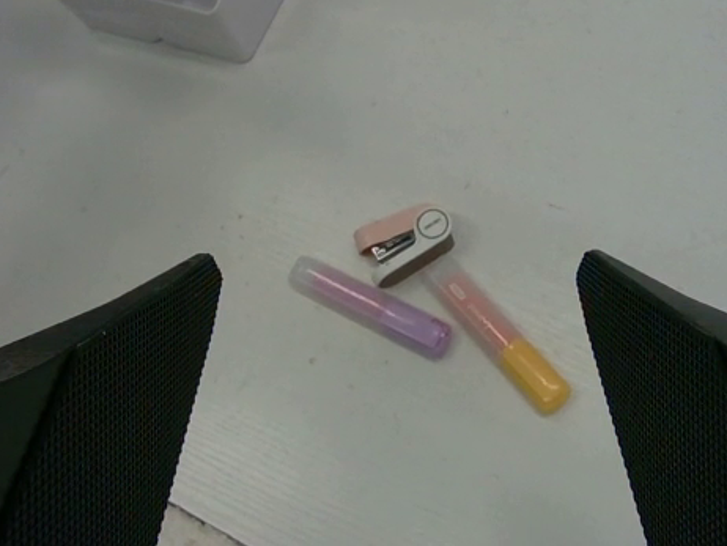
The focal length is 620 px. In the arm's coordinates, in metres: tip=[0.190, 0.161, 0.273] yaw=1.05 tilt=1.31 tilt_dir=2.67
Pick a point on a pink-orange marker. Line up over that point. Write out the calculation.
Pink-orange marker: pixel (498, 342)
Where the gripper would land: (479, 384)
Gap right in the image ≈ 0.013 m
Gap up in the image ≈ 0.023 m
Image right, in the arm's axes = (cos(yaw), sin(yaw)) = (cos(1.05), sin(1.05)) = (0.498, 0.867)
Image up, in the arm's axes = (-sin(yaw), cos(yaw)) = (-0.867, 0.498)
Move = gap right * image right + gap up * image up = 0.013 * (0.498, 0.867) + 0.023 * (-0.867, 0.498) = (-0.013, 0.023) m
New position = tip + move = (0.190, 0.161) + (-0.013, 0.023) = (0.177, 0.184) m
Length of the move = sqrt((-0.013)^2 + 0.023^2) = 0.026 m
Lined up before the move (within 0.02 m)? 0.026 >= 0.02, so no
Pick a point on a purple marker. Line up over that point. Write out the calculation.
Purple marker: pixel (369, 307)
Where the gripper would land: (479, 384)
Gap right in the image ≈ -0.069 m
Gap up in the image ≈ 0.048 m
Image right, in the arm's axes = (cos(yaw), sin(yaw)) = (cos(1.05), sin(1.05)) = (0.498, 0.867)
Image up, in the arm's axes = (-sin(yaw), cos(yaw)) = (-0.867, 0.498)
Move = gap right * image right + gap up * image up = -0.069 * (0.498, 0.867) + 0.048 * (-0.867, 0.498) = (-0.076, -0.036) m
New position = tip + move = (0.190, 0.161) + (-0.076, -0.036) = (0.114, 0.125) m
Length of the move = sqrt((-0.076)^2 + (-0.036)^2) = 0.084 m
Lined up before the move (within 0.02 m)? 0.084 >= 0.02, so no
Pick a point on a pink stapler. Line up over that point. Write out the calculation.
Pink stapler: pixel (405, 236)
Where the gripper would land: (479, 384)
Gap right in the image ≈ -0.043 m
Gap up in the image ≈ 0.093 m
Image right, in the arm's axes = (cos(yaw), sin(yaw)) = (cos(1.05), sin(1.05)) = (0.498, 0.867)
Image up, in the arm's axes = (-sin(yaw), cos(yaw)) = (-0.867, 0.498)
Move = gap right * image right + gap up * image up = -0.043 * (0.498, 0.867) + 0.093 * (-0.867, 0.498) = (-0.102, 0.009) m
New position = tip + move = (0.190, 0.161) + (-0.102, 0.009) = (0.088, 0.170) m
Length of the move = sqrt((-0.102)^2 + 0.009^2) = 0.102 m
Lined up before the move (within 0.02 m)? 0.102 >= 0.02, so no
